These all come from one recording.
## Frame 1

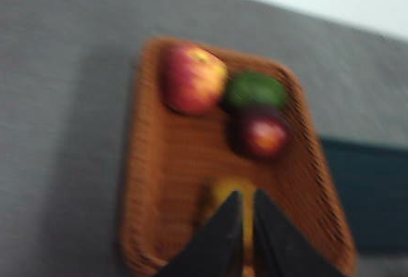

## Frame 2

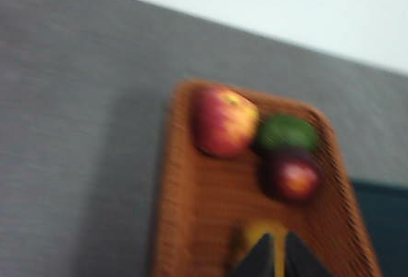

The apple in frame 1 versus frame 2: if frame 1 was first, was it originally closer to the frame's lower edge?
No
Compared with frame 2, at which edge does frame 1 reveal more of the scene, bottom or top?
Bottom
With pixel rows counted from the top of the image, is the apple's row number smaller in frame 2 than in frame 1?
No
